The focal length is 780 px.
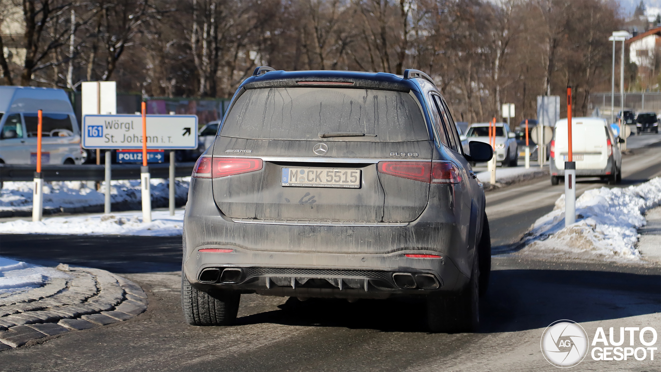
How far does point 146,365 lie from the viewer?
4.50 metres

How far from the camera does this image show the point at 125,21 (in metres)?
38.2

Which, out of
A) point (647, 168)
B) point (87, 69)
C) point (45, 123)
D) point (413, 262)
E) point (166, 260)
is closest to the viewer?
point (413, 262)

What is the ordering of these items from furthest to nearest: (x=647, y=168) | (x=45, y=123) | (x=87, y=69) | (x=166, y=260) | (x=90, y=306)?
1. (x=87, y=69)
2. (x=647, y=168)
3. (x=45, y=123)
4. (x=166, y=260)
5. (x=90, y=306)

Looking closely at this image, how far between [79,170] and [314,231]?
13.1m

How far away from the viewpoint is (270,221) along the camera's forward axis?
15.7 ft

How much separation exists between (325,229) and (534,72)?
6471cm

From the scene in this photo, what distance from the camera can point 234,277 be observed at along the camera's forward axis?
15.9 ft

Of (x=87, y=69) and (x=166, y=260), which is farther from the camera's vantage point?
(x=87, y=69)

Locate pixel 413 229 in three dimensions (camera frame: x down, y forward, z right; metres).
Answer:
(0.26, 4.69, 0.50)

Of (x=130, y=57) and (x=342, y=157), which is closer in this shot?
(x=342, y=157)

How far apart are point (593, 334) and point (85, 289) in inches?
161

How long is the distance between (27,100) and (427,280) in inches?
766

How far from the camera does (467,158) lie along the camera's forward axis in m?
6.54

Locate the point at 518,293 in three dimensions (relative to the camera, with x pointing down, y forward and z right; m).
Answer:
(0.96, 6.97, 1.68)

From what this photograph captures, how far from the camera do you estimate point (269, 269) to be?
15.6 ft

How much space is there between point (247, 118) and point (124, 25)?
1390 inches

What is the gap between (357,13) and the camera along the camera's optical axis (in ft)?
155

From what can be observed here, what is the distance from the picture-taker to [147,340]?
16.9 feet

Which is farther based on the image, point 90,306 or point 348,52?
point 348,52

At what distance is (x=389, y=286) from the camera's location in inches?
186

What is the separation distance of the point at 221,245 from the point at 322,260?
0.64 m

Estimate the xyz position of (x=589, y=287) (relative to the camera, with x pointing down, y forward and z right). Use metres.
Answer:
(0.94, 7.23, 2.41)
